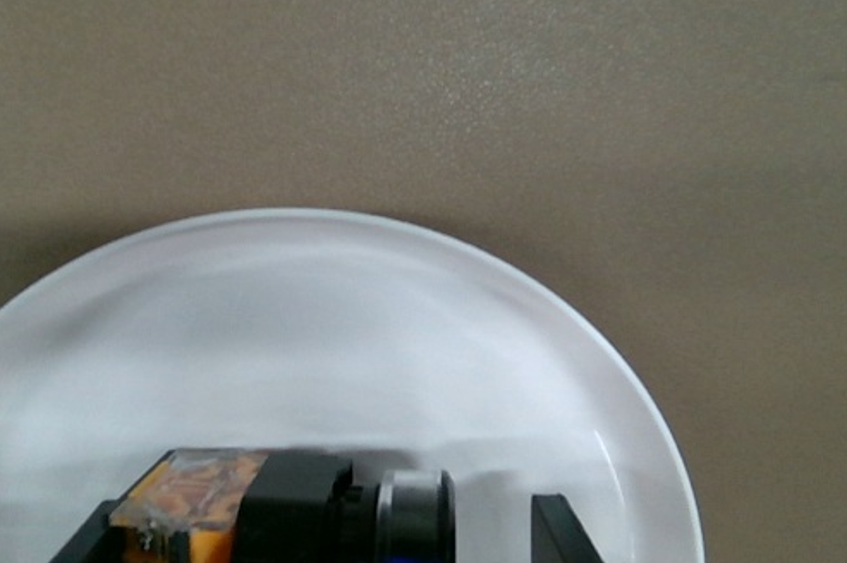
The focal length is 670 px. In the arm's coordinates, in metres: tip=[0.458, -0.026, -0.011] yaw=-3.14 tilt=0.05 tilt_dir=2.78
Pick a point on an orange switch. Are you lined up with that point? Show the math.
Orange switch: at (291, 548)
Spot straight below the gripper: (334, 508)
Gap right in the picture ≈ -0.007 m
Gap up in the picture ≈ 0.012 m (as if seen from straight overhead; perspective puts the point's pixel below the landing spot)
Picture right, in the arm's axes = (cos(yaw), sin(yaw)) = (cos(-3.14), sin(-3.14)) = (-1.000, -0.002)
Picture up, in the arm's axes = (-sin(yaw), cos(yaw)) = (0.002, -1.000)
Move = gap right · picture right + gap up · picture up = -0.007 · (-1.000, -0.002) + 0.012 · (0.002, -1.000) = (0.007, -0.012) m
Target = tip + move = (0.458, -0.026) + (0.007, -0.012) = (0.465, -0.038) m
Distance to move = √(0.007² + (-0.012)²) = 0.014 m
Lined up (within 0.02 m)? 0.014 < 0.02, so yes
